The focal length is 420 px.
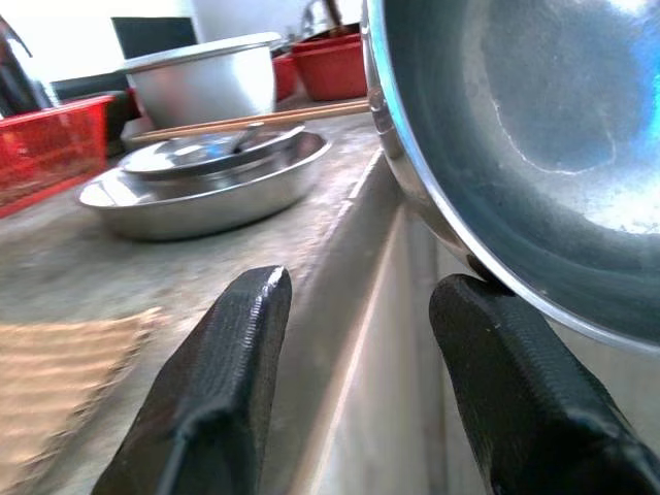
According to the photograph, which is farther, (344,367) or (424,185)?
(344,367)

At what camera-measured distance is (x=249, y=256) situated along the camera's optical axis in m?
0.23

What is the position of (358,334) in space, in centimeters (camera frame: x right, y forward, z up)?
(1.7, 29.6, -6.0)

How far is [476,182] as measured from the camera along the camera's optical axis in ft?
0.41

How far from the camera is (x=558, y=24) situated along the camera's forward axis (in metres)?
0.13

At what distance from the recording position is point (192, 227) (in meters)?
0.26

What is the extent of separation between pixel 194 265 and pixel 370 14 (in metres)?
0.17

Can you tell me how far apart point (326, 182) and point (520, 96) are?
198 mm

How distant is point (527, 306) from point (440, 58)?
0.270ft

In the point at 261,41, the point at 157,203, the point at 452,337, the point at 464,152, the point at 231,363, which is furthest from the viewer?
the point at 261,41

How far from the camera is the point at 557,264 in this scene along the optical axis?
12.1 centimetres

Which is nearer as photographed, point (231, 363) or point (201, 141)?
point (231, 363)

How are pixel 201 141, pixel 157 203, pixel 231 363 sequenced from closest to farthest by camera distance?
pixel 231 363, pixel 157 203, pixel 201 141

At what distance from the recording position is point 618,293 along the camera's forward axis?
0.377ft

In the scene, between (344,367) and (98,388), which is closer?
(98,388)

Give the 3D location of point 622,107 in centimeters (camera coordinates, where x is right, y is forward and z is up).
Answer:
(9.2, 13.3, 4.5)

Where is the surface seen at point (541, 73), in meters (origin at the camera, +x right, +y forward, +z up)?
(0.067, 0.134, 0.056)

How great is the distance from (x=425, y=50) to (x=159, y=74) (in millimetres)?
516

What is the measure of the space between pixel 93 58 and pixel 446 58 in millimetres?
836

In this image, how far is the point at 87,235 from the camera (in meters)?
0.31

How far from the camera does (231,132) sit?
348 mm

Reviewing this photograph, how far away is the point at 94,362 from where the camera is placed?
142 millimetres

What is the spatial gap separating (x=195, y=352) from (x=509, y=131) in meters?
0.12
